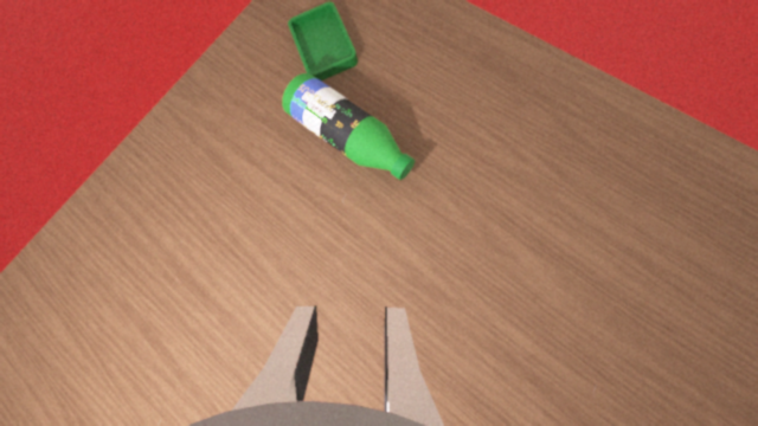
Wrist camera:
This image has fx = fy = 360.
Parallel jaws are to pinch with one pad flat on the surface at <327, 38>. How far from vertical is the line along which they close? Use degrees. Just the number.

0

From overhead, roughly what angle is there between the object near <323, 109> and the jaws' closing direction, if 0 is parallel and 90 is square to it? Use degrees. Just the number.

38

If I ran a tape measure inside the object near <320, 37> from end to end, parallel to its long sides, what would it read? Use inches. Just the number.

4

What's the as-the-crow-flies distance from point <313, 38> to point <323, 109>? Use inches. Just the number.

6

